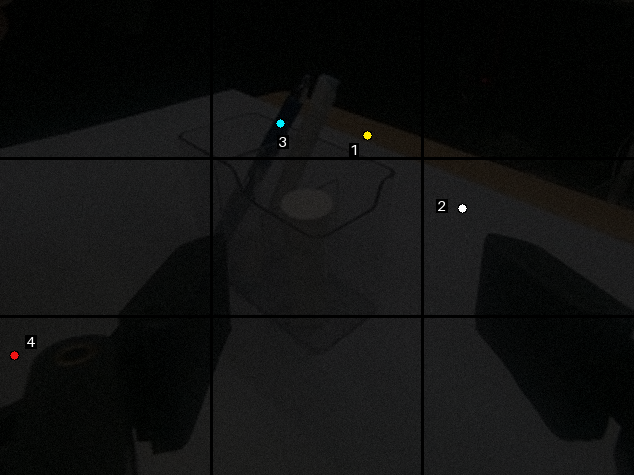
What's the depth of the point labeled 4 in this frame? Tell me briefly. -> Approximately 25.3 centimetres.
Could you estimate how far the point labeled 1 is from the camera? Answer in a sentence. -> I'd say 57.9 centimetres.
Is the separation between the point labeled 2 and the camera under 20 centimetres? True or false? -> false
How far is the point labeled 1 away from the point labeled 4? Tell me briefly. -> approx 46.0 centimetres
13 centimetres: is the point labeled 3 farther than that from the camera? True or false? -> true
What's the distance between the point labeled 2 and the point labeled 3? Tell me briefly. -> Somewhere around 20.1 centimetres.
